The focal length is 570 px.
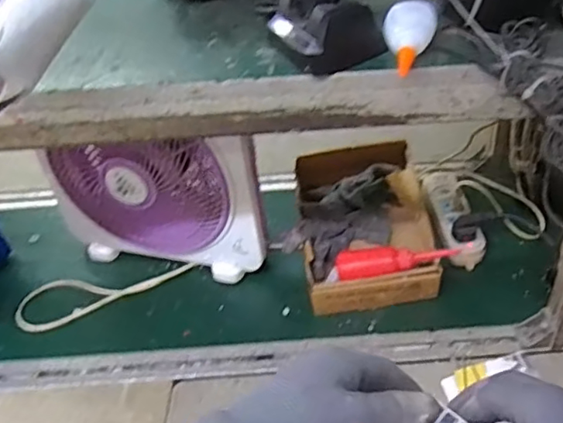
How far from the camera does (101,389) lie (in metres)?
0.751

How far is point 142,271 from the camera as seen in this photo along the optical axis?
0.911 metres

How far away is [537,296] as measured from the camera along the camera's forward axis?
29.26 inches

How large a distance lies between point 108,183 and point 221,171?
5.90 inches

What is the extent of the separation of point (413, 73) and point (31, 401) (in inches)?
23.89

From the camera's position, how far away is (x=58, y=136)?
21.48 inches

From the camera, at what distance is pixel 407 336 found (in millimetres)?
736

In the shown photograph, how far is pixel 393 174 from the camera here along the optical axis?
0.809 m

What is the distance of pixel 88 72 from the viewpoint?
52.3 centimetres

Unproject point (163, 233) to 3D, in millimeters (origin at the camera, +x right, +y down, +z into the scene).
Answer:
(-160, 29, 830)

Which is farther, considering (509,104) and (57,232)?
(57,232)

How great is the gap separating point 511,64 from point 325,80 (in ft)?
0.508

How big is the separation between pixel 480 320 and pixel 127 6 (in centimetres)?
57.3

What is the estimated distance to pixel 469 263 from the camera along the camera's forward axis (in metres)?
0.798

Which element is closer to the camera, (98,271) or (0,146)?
(0,146)

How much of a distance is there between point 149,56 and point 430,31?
0.841 feet

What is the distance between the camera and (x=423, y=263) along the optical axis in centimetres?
74.1

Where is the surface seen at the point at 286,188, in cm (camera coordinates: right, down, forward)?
(1.3, -4.0, 97.1)

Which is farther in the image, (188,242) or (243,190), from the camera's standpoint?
(188,242)

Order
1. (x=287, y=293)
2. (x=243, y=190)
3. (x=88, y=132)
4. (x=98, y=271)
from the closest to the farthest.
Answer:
(x=88, y=132) < (x=243, y=190) < (x=287, y=293) < (x=98, y=271)

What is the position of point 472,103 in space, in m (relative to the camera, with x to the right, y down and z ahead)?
(0.173, -0.097, 0.486)

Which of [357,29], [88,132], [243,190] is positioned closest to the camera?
[357,29]

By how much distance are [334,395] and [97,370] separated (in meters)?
0.537
